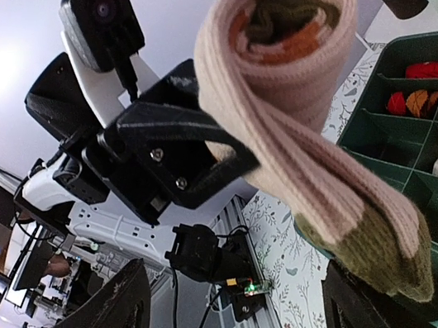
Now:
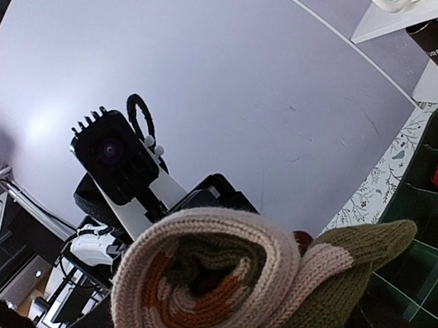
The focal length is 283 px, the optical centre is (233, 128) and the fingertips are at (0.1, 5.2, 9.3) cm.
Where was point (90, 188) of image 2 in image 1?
[48, 87]
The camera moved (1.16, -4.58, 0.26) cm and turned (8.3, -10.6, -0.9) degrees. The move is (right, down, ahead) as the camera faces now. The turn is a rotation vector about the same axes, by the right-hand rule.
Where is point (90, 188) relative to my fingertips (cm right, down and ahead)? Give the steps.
Same point in image 1: (48, 87)
Lens distortion: too large to triangulate
Estimated depth: about 21.6 cm
Right of the camera: about -12.2 cm
Down from the camera: about 5.1 cm
From the fingertips = (right, down, depth) - fingertips = (-12.2, 5.1, 21.6) - (0.1, 5.2, 9.3) = (-12.3, -0.1, 12.3) cm
Between the fingers? no
